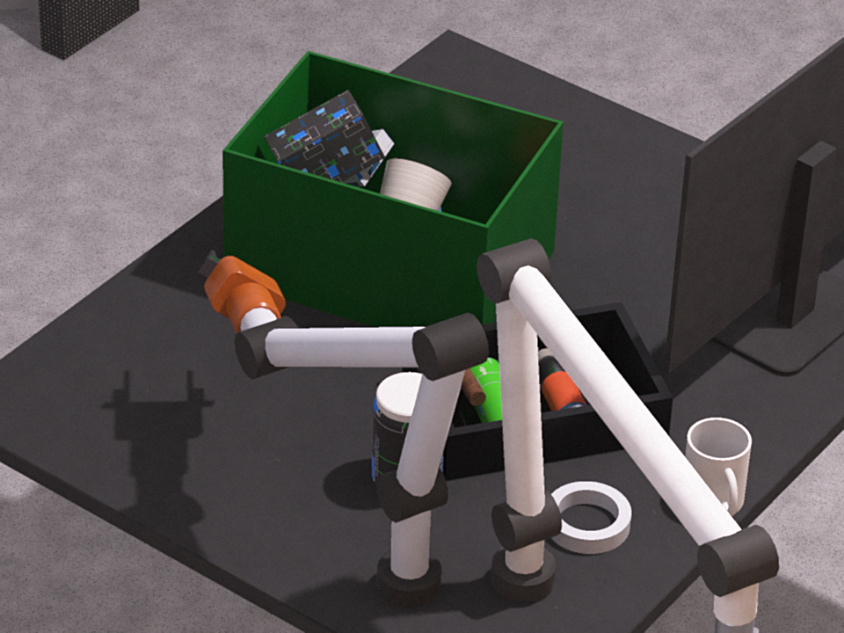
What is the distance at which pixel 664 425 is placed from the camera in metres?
3.979

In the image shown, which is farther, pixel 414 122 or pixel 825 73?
pixel 414 122

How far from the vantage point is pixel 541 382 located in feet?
13.252

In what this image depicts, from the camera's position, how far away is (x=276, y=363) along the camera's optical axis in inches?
146.07

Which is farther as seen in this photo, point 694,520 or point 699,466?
point 699,466

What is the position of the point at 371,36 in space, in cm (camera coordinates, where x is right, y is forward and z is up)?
(-9.8, 605.3, 54.6)

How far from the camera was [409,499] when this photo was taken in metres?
3.644

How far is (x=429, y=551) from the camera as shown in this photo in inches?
148.85

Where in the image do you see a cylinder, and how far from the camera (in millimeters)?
[472, 389], 3964 millimeters

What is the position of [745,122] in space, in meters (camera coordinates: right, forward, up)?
(0.402, 3.851, 0.240)

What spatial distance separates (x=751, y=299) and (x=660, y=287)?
189 millimetres

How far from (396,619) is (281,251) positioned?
635 mm

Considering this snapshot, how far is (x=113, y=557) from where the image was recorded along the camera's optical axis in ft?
16.066

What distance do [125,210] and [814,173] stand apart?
74.63 inches

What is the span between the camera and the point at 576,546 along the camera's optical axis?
382.9 centimetres

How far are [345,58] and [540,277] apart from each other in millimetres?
2524

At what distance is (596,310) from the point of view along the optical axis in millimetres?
4085

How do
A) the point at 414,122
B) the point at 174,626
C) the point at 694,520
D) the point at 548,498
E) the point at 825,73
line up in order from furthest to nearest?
the point at 174,626 → the point at 414,122 → the point at 825,73 → the point at 548,498 → the point at 694,520
